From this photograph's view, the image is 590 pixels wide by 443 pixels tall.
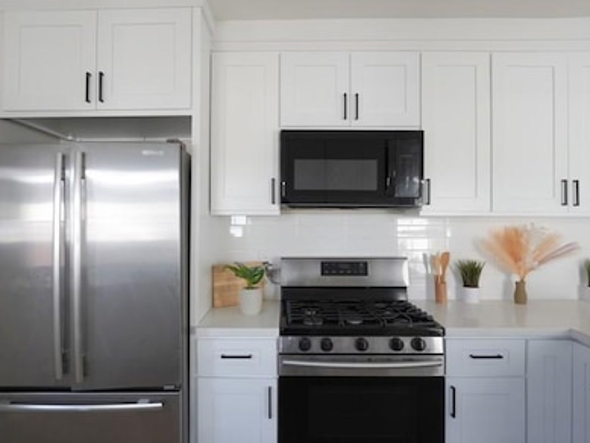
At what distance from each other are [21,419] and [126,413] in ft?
1.49

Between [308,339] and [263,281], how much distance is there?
70 centimetres

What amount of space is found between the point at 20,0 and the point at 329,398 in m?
2.42

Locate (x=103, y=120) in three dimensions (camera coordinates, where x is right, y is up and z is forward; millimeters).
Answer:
(-1060, 558, 2132)

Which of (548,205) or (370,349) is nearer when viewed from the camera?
(370,349)

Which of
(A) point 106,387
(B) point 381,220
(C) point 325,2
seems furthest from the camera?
(B) point 381,220

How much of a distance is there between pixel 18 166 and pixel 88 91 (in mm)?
496

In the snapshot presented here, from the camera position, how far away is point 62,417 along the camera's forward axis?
1666 millimetres

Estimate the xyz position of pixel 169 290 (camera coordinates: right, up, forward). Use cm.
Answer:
(-54, -30, 167)

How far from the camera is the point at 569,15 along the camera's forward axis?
7.15 feet

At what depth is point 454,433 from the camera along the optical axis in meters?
1.83

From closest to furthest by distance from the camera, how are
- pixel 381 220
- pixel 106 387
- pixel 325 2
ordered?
pixel 106 387 < pixel 325 2 < pixel 381 220

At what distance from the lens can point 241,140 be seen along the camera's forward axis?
219 cm

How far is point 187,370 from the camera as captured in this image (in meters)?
1.78

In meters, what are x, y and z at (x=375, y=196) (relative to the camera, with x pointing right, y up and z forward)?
(0.42, 0.13, 2.12)

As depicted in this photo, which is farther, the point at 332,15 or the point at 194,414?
the point at 332,15

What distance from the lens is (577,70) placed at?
2.23 meters

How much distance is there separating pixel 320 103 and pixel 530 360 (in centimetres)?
162

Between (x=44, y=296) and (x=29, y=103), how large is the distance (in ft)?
3.15

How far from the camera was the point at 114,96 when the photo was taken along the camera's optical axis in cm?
188

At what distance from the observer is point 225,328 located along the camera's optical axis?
1.82 m

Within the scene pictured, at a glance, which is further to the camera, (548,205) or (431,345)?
(548,205)

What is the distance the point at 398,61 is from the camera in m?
2.20
